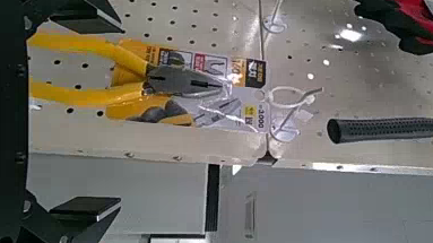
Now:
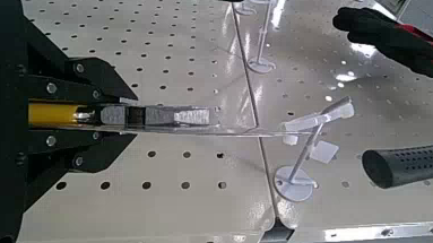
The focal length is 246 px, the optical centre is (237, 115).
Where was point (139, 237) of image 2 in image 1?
[176, 153]
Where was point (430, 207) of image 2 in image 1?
[374, 155]
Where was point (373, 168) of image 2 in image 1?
[331, 131]
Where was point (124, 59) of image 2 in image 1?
[158, 10]
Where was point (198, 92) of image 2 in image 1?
[220, 48]
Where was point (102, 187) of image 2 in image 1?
hidden
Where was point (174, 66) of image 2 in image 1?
[200, 20]
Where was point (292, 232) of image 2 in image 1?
[276, 160]
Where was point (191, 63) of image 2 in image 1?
[215, 19]
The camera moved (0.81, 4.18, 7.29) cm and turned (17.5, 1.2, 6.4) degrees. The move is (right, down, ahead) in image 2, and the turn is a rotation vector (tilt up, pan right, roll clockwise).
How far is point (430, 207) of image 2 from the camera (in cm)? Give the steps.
Same point in image 1: (374, 155)
Lens distortion: small
Without the rotation = (374, 155) rotated by (-17.5, -1.2, -6.4) degrees = (388, 220)
Disparity in x = 388 - 430 = -42 px
Pixels from centre = 388 - 237 = 151 px
Depth = (focal length * move right - pixels from centre * move ahead) / disparity = (246 * 0.81 - 151 * 7.29) / (-42) = (199.26 - 1100.79) / (-42) = -901.53 / (-42) = 21.5 cm
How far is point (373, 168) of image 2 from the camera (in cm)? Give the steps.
Same point in image 1: (331, 131)
Lens distortion: small
Without the rotation = (331, 131) rotated by (-17.5, -1.2, -6.4) degrees = (336, 199)
Disparity in x = 336 - 373 = -37 px
Pixels from centre = 336 - 237 = 99 px
Depth = (focal length * move right - pixels from centre * move ahead) / disparity = (246 * 0.81 - 99 * 7.29) / (-37) = (199.26 - 721.71) / (-37) = -522.45 / (-37) = 14.1 cm
